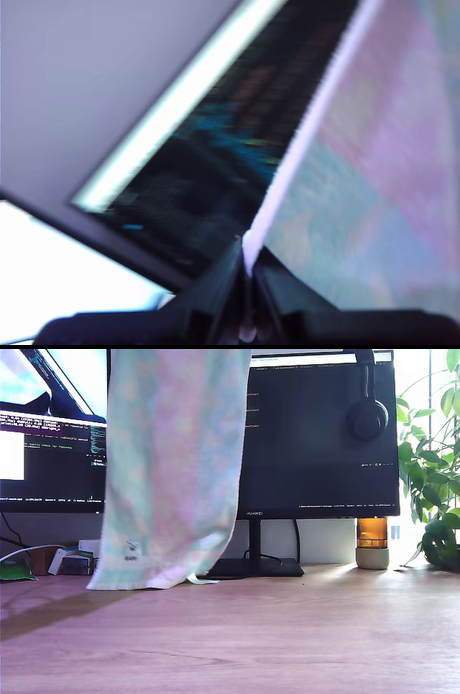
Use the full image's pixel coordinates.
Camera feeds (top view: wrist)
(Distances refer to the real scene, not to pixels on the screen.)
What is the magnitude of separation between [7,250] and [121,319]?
318mm

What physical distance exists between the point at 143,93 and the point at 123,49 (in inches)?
1.75

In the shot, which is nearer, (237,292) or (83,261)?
(237,292)

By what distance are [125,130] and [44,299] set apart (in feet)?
0.609

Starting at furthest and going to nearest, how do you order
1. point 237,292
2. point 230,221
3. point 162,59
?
point 230,221, point 162,59, point 237,292

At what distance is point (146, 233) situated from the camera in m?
0.345

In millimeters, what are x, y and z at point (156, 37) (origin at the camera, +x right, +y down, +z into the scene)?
(-75, -133, 312)

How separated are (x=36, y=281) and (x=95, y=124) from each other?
16.3cm

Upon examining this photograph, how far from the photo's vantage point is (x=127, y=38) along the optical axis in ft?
1.013

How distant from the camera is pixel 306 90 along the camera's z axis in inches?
13.41

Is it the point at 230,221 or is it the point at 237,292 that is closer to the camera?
the point at 237,292

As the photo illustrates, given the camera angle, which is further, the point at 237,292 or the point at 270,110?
the point at 270,110

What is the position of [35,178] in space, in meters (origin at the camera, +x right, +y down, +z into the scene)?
(-0.189, 0.001, 0.310)

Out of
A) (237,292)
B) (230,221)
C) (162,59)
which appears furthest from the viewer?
(230,221)

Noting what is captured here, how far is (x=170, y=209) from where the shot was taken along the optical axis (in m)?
0.344

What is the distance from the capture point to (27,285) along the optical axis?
0.315 meters

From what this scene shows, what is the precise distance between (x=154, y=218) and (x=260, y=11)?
0.755ft

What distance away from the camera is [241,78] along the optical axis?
0.321m

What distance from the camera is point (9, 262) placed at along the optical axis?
12.08 inches

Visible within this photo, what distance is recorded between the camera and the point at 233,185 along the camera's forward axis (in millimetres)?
353

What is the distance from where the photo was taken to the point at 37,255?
315 millimetres

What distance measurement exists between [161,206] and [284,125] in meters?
0.155

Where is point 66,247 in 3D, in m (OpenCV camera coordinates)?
(-0.167, 0.070, 0.325)
